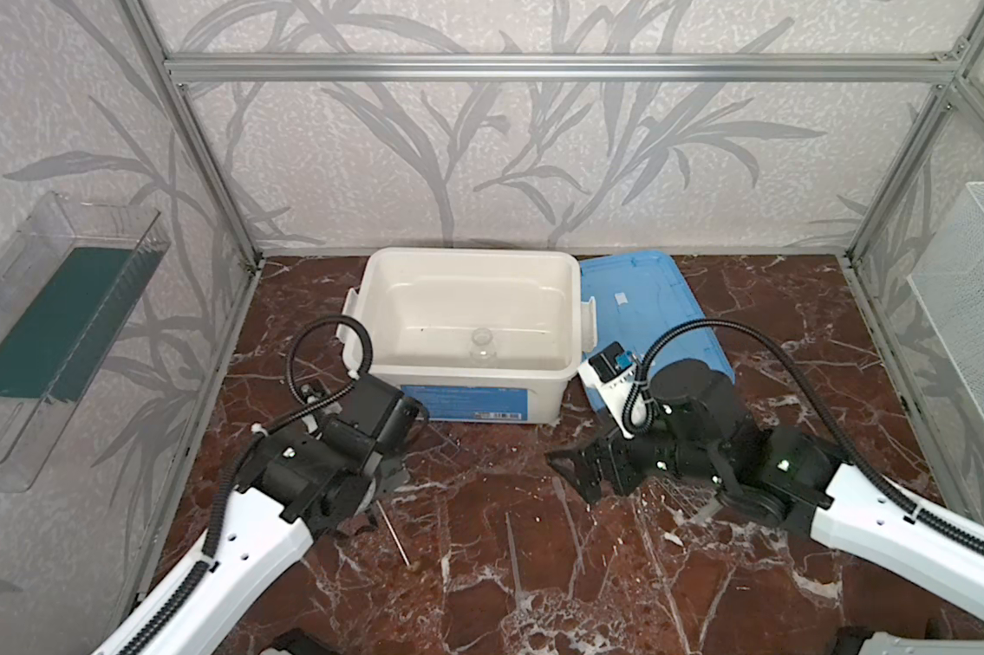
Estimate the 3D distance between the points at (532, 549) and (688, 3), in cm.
80.6
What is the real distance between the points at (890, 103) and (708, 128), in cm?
29.2
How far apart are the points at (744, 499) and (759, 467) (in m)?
0.030
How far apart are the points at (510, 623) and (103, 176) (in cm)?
80.6
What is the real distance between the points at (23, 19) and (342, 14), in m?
0.376
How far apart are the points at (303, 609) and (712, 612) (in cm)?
53.1
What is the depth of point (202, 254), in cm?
112.3
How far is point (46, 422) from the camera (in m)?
0.619
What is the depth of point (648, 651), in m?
0.797
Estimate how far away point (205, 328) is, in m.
1.121
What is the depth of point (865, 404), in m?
1.033
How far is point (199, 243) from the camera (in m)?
1.116
